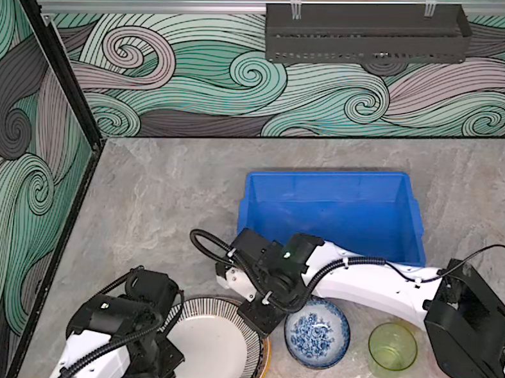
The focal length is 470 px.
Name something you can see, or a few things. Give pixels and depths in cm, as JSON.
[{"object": "green transparent cup", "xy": [393, 347], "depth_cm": 87.2}]
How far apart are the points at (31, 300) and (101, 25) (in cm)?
61.1
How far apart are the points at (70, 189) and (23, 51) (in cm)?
35.6
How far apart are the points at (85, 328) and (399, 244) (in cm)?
68.3
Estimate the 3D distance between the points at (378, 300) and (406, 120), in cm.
75.4
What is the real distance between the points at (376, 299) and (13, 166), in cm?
77.2
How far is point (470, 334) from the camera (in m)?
0.51
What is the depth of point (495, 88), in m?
1.17
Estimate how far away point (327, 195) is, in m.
1.09
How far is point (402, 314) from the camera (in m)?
0.56
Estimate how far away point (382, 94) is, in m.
1.18
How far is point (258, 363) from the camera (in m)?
0.81
